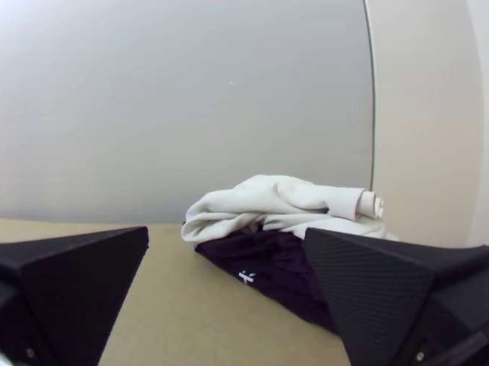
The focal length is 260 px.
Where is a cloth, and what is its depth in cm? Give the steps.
Pixel: (280, 202)
Endpoints: (285, 176), (286, 231)
Apparent size = √((286 − 285)² + (231 − 176)²) = 55 px
Actual size ≈ 7.0 cm
Depth = focal length × actual size ÷ apparent size = 260 × 7.0 ÷ 55 = 33.1 cm
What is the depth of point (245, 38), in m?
0.579
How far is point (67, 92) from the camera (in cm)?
51.5
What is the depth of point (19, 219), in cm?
52.2
